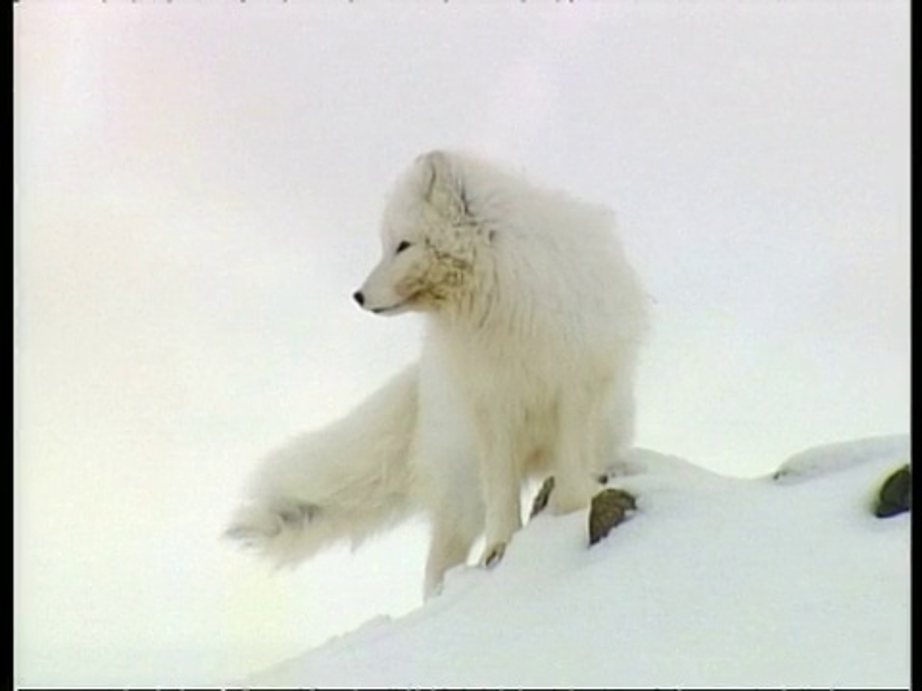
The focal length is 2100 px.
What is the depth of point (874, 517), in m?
1.904
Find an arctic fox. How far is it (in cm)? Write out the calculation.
Location: (471, 375)
Edges: (291, 563), (586, 206)
Apparent size = √((586 − 291)² + (563 − 206)²) = 463 px
Physical size ≈ 46.9 cm
Distance from the camera = focal length × physical size / apparent size = 2100 × 46.9 / 463 = 212.7 cm
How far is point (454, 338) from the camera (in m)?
2.118
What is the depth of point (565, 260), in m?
2.117
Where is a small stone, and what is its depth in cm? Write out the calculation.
Location: (609, 511)
Edges: (590, 544), (625, 492)
Apparent size = √((625 − 590)² + (544 − 492)²) = 63 px
Physical size ≈ 6.0 cm
Distance from the camera = focal length × physical size / apparent size = 2100 × 6.0 / 63 = 200.0 cm
